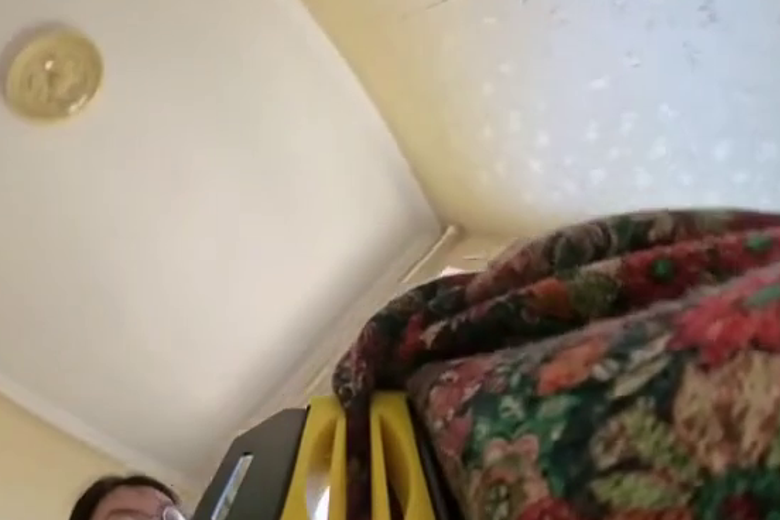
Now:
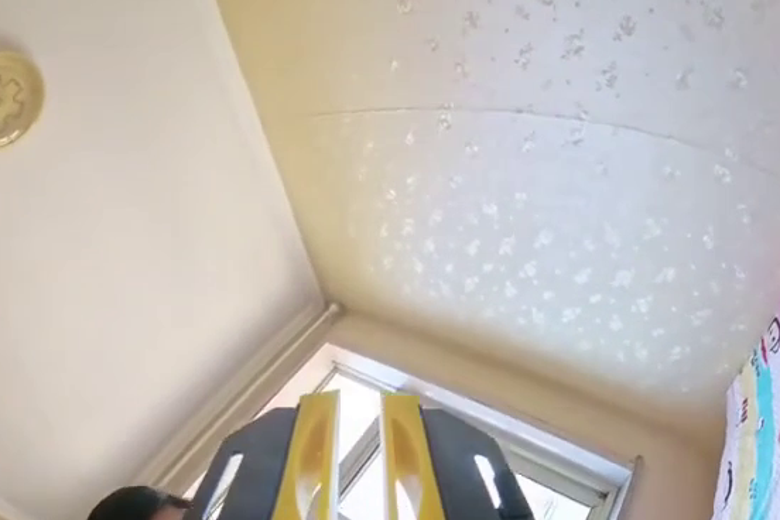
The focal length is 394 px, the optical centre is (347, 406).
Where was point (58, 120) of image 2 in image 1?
[125, 82]
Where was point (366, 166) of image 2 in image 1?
[454, 63]
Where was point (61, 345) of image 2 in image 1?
[169, 294]
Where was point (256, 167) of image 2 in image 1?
[341, 91]
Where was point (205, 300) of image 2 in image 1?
[312, 234]
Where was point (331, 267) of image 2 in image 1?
[441, 186]
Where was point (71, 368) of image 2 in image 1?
[182, 315]
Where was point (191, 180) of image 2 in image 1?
[275, 114]
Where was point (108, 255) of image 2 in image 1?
[202, 199]
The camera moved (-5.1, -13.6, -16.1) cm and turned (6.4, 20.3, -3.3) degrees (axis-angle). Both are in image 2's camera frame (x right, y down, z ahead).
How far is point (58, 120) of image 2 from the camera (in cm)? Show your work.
Match in image 1: (125, 82)
Lens distortion: too large to triangulate
Depth by eye ≈ 106.7 cm
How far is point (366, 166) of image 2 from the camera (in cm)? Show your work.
Match in image 1: (454, 63)
Lens distortion: too large to triangulate
Depth by eye ≈ 161.4 cm
